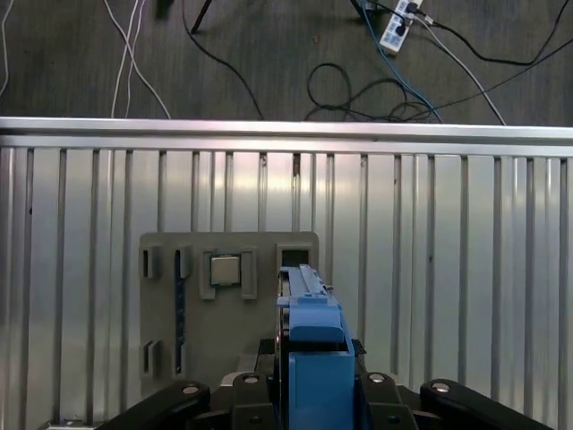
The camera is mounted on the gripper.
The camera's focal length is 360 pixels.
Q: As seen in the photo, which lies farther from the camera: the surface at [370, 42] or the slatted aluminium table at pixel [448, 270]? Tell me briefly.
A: The surface at [370, 42] sits farther back.
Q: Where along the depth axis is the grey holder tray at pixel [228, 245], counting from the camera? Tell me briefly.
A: It's roughly 41.0 cm from the lens.
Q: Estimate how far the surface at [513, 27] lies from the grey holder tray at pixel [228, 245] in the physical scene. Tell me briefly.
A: ~145.6 cm
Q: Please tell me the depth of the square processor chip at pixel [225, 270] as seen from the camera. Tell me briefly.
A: Approximately 40.2 cm.
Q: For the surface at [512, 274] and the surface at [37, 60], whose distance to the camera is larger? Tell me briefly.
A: The surface at [37, 60] sits farther back.
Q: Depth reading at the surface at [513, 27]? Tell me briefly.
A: 128.7 cm, roughly.
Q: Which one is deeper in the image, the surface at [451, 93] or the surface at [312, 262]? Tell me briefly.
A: The surface at [451, 93] is more distant.
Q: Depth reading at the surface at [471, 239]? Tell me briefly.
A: The surface at [471, 239] sits about 41.9 cm away.
